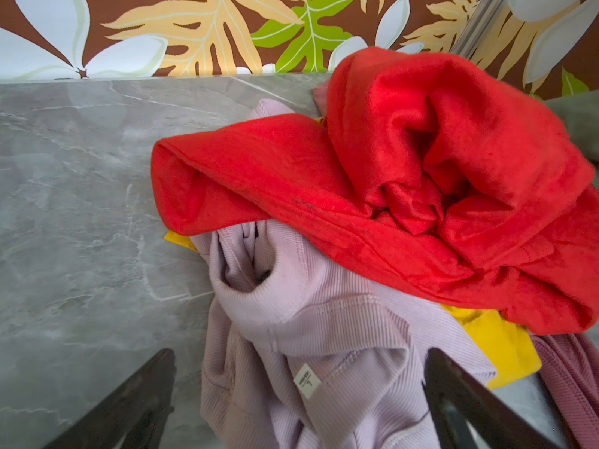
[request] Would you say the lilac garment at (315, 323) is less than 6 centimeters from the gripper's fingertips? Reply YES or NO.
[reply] YES
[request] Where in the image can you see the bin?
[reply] bin not found
